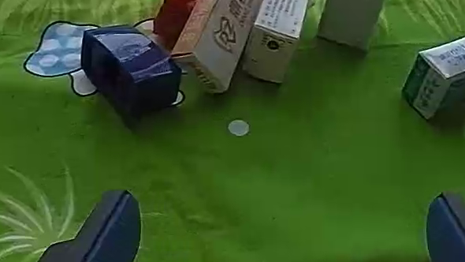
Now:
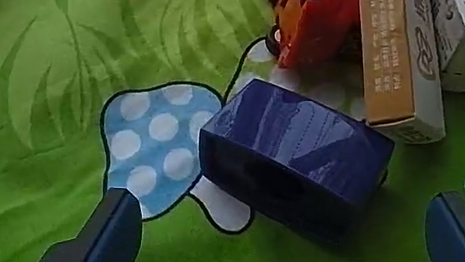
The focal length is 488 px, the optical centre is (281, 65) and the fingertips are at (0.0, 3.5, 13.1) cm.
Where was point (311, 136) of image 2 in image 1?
[133, 47]
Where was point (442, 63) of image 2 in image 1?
[243, 49]
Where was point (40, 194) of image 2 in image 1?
out of view
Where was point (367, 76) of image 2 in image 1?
[182, 33]
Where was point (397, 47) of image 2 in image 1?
[202, 20]
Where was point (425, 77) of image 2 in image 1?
[219, 46]
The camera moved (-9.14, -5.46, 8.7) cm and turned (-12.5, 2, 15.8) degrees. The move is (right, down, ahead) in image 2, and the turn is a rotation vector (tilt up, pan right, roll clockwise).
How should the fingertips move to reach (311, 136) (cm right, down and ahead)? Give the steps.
Match in image 1: (133, 47)
Lens distortion: small
Corrected for the turn = (133, 47) rotated by (12.5, -2, -15.8) degrees = (96, -16)
Shift in x = 96 − 311 = -215 px
Pixels from centre = 96 − 281 = -185 px
Depth = (focal length × move right − pixels from centre × move ahead) ÷ shift = (488 × (-9.14) − (-185) × 8.7) ÷ (-215) = (-4460.32 − (-1609.5)) ÷ (-215) = -2850.82 ÷ (-215) = 13.3 cm
Right of the camera = (x − centre x) × depth ÷ focal length = (311 − 281) × 13.3 ÷ 488 = 0.8 cm
Down from the camera = (y − centre y) × depth ÷ focal length = (136 − 65) × 13.3 ÷ 488 = 1.9 cm
Offset = (right, down, depth) − fingertips = (0.8, 1.9, 13.3) − (0.0, 3.5, 13.1) = (0.8, -1.6, 0.2) cm
Between the fingers? maybe
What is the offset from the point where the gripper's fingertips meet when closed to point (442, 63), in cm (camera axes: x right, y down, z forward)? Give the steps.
Match in image 1: (243, 49)
Lens distortion: small
Corrected for the turn = (243, 49) rotated by (12.5, -2, -15.8) degrees = (207, -45)
Shift in x = 207 − 442 = -235 px
Pixels from centre = 207 − 281 = -74 px
Depth = (focal length × move right − pixels from centre × move ahead) ÷ shift = (488 × (-9.14) − (-74) × 8.7) ÷ (-235) = (-4460.32 − (-643.8)) ÷ (-235) = -3816.52 ÷ (-235) = 16.2 cm
Right of the camera ≈ 5.6 cm
Down from the camera ≈ -0.1 cm
Offset = (right, down, depth) − fingertips = (5.6, -0.1, 16.2) − (0.0, 3.5, 13.1) = (5.6, -3.6, 3.1) cm
Between the fingers? no
